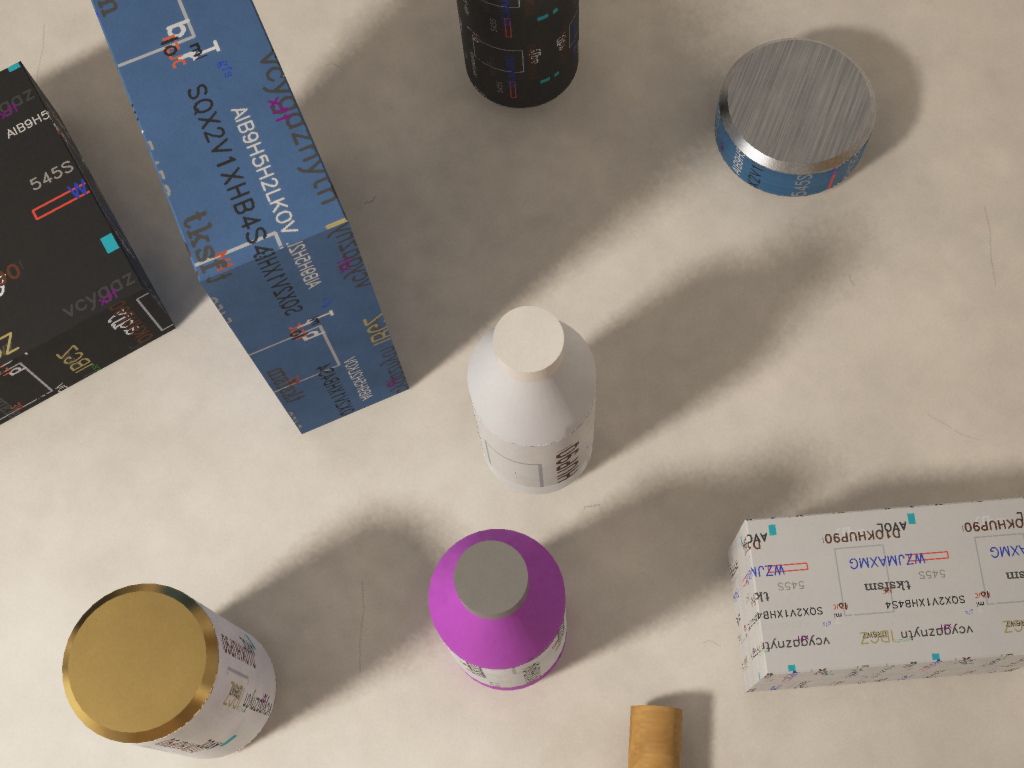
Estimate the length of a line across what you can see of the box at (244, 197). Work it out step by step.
Actual size ≈ 6.2 cm
Edge pixels: (177, 224), (324, 167)
Apparent size = sqrt((324 - 177)^2 + (224 - 167)^2) = 158 px
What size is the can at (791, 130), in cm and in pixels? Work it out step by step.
Actual size ≈ 8.8 cm
Edge pixels: (775, 194), (814, 40)
Apparent size = sqrt((814 - 775)^2 + (194 - 40)^2) = 159 px
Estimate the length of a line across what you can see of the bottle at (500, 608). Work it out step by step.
Actual size ≈ 5.8 cm
Edge pixels: (430, 611), (565, 607)
Apparent size = sqrt((565 - 430)^2 + (611 - 607)^2) = 135 px
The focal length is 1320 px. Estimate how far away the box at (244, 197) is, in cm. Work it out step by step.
Distance from the camera = focal length * actual size / apparent size = 1320 * 6.2 / 158 = 51.8 cm
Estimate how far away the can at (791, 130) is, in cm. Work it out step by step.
Distance from the camera = focal length * actual size / apparent size = 1320 * 8.8 / 159 = 73.1 cm
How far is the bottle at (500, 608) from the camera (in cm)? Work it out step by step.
Distance from the camera = focal length * actual size / apparent size = 1320 * 5.8 / 135 = 56.7 cm
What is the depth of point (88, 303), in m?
0.674
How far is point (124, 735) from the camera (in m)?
0.541
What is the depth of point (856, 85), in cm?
72.1
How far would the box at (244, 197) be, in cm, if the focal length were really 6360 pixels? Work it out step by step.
Distance from the camera = focal length * actual size / apparent size = 6360 * 6.2 / 158 = 249.6 cm
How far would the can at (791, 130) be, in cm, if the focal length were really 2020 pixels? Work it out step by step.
Distance from the camera = focal length * actual size / apparent size = 2020 * 8.8 / 159 = 111.8 cm
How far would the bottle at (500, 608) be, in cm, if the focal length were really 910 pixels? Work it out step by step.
Distance from the camera = focal length * actual size / apparent size = 910 * 5.8 / 135 = 39.1 cm
